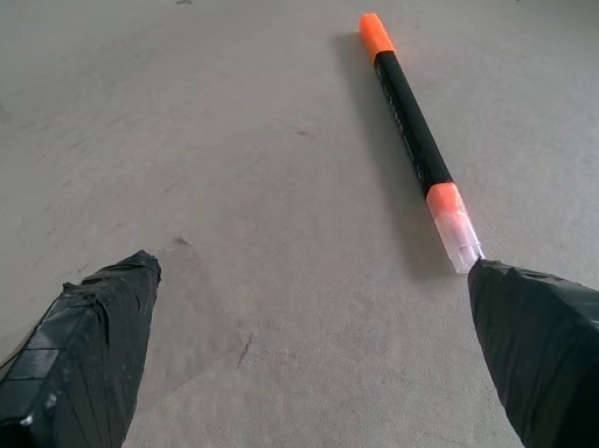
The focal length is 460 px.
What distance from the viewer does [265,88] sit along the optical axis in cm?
20.4

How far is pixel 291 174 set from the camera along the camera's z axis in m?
0.177

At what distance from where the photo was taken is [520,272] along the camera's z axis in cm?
8.5

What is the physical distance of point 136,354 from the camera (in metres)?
0.085

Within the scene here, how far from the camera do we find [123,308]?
7.8 cm

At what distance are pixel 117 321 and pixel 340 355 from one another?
0.264ft

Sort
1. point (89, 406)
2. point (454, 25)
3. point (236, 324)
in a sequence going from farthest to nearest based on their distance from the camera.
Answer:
point (454, 25) > point (236, 324) > point (89, 406)

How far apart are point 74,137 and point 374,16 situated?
15.3 cm

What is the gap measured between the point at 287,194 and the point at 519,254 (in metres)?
0.083

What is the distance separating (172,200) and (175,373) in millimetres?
64

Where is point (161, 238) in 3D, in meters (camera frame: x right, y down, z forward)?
(-0.049, 0.005, 0.158)

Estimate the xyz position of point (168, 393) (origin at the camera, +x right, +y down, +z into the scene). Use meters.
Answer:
(-0.038, 0.050, 0.129)

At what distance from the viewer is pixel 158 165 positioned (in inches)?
6.94

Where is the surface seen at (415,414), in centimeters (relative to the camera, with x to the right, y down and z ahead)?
(3.2, 5.4, 13.0)

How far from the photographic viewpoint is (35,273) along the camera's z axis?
0.147 m

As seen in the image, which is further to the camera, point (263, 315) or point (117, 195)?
point (117, 195)

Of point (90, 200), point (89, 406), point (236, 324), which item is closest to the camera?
point (89, 406)

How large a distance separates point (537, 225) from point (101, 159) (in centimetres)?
16.6

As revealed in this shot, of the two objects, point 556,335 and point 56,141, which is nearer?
point 556,335

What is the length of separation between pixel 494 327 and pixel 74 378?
0.249ft

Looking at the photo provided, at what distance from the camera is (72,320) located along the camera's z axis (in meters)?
0.066

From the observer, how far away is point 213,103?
19.7cm

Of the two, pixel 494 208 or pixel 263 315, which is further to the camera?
pixel 494 208
